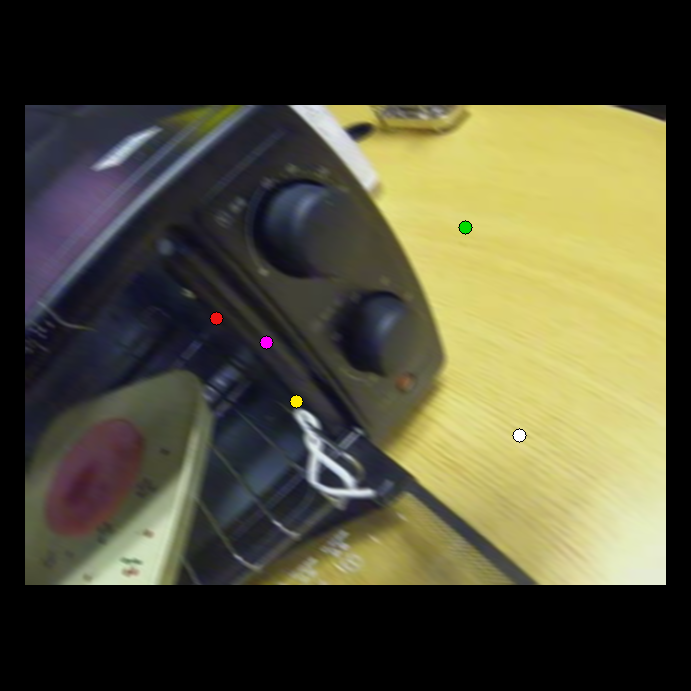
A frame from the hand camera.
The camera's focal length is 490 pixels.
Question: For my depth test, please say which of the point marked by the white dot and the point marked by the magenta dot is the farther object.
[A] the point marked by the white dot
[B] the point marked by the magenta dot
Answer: A

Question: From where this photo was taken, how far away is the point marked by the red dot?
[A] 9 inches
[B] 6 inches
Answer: B

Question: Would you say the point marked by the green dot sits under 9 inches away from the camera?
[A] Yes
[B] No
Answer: B

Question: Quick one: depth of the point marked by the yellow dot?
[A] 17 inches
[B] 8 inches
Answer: B

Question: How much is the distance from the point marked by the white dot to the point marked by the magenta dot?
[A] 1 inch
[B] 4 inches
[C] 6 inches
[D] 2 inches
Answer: C

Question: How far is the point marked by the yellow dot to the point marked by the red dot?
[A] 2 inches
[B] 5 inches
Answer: A

